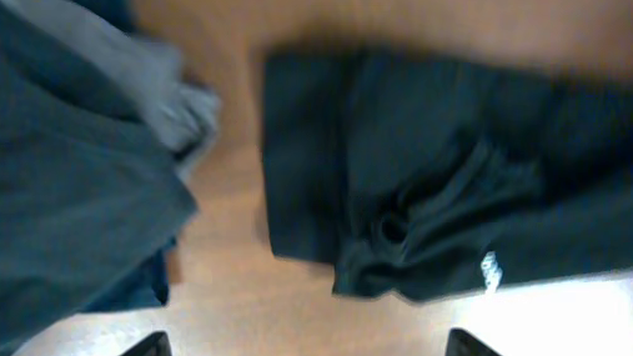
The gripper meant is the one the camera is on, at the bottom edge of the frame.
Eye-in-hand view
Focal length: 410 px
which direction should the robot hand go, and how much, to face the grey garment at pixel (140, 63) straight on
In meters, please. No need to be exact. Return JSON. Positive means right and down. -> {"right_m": -0.12, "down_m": -0.04}
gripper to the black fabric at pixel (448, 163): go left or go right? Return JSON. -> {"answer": "right"}
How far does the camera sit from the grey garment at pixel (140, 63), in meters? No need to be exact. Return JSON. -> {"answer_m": 0.29}
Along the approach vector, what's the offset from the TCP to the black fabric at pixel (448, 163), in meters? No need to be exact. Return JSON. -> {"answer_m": 0.22}
